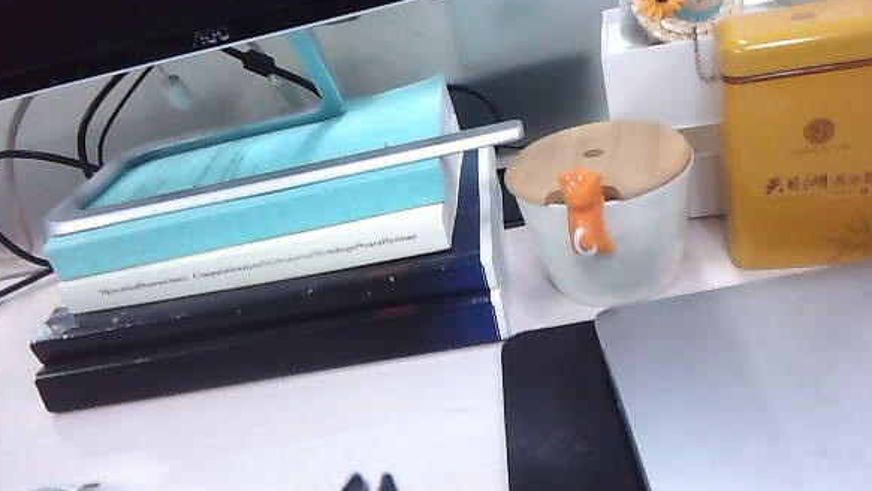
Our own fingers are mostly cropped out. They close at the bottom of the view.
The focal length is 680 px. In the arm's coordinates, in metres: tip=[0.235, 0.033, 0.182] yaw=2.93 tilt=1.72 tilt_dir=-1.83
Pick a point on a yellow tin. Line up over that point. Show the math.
Yellow tin: pixel (814, 129)
Spot straight below the gripper: below the image
Gap right in the image: about 0.184 m
Gap up in the image: about 0.267 m
Image right, in the arm's axes = (cos(yaw), sin(yaw)) = (cos(2.93), sin(2.93)) = (-0.978, 0.210)
Image up, in the arm's axes = (-sin(yaw), cos(yaw)) = (-0.210, -0.978)
Move = gap right * image right + gap up * image up = 0.184 * (-0.978, 0.210) + 0.267 * (-0.210, -0.978) = (-0.236, -0.222) m
Goal = tip + move = (0.235, 0.033) + (-0.236, -0.222) = (-0.001, -0.189) m
Distance to move = sqrt((-0.236)^2 + (-0.222)^2) = 0.324 m
Lined up before moving (within 0.02 m)? 0.324 >= 0.02, so no
